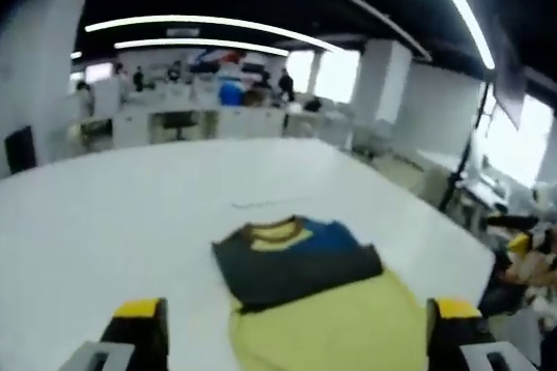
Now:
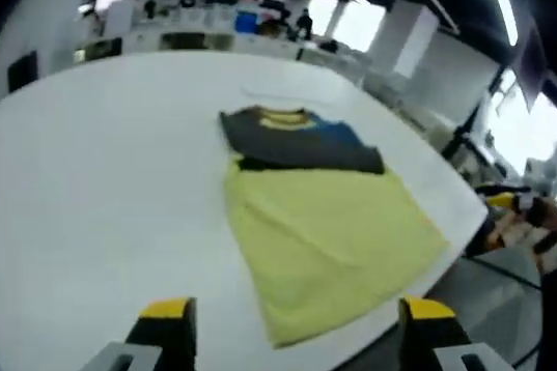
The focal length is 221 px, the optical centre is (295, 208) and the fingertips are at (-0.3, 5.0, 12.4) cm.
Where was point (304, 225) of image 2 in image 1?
[306, 365]
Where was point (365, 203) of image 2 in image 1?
[364, 320]
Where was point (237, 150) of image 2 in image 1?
[235, 296]
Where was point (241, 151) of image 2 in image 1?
[239, 298]
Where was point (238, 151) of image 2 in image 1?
[236, 298]
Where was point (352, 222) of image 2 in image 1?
[351, 346]
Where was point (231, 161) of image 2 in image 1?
[232, 306]
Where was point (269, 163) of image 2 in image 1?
[268, 303]
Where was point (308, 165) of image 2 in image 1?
[306, 292]
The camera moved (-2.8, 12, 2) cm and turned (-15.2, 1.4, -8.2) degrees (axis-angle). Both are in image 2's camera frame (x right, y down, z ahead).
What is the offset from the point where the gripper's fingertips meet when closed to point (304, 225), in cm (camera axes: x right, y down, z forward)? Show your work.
Same point in image 1: (306, 365)
Lens distortion: too large to triangulate
Depth by eye: about 27.5 cm
Right of the camera = (x - centre x) * depth / focal length = (304 - 295) * 27.5 / 221 = 1.1 cm
Down from the camera = (y - centre y) * depth / focal length = (225 - 208) * 27.5 / 221 = 2.1 cm
Offset = (right, down, depth) - fingertips = (1.1, 2.1, 27.5) - (-0.3, 5.0, 12.4) = (1.4, -2.9, 15.1) cm
Would closing now pinch that exact spot? no
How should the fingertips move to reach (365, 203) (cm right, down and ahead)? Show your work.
Same point in image 1: (364, 320)
Lens distortion: too large to triangulate
Depth by eye: about 34.9 cm
Right of the camera: about 11.4 cm
Down from the camera: about -0.8 cm
Offset = (right, down, depth) - fingertips = (11.4, -0.8, 34.9) - (-0.3, 5.0, 12.4) = (11.7, -5.8, 22.5) cm
Would closing now pinch that exact spot? no
